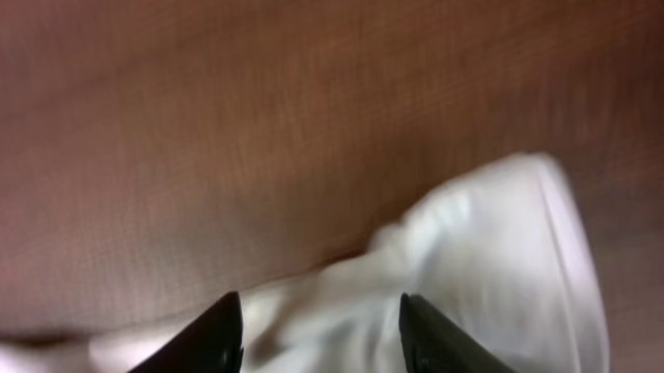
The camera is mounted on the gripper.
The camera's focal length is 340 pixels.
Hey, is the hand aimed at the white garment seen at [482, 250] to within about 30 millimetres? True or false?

false

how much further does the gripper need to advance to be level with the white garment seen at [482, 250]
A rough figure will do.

For the fingertips to be even with the white garment seen at [482, 250], the arm must advance 18 millimetres.

